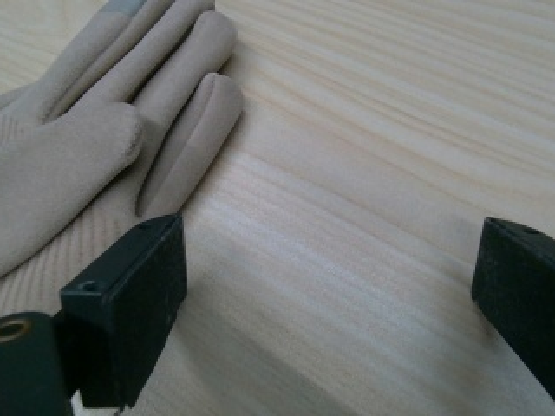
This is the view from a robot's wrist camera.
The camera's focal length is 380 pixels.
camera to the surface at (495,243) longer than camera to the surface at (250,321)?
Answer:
No.
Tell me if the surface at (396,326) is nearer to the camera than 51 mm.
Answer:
No.
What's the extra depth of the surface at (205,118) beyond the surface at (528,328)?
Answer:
Along the optical axis, the surface at (205,118) is offset behind the surface at (528,328) by 55 mm.
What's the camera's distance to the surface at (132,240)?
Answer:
The surface at (132,240) is at a depth of 76 mm.
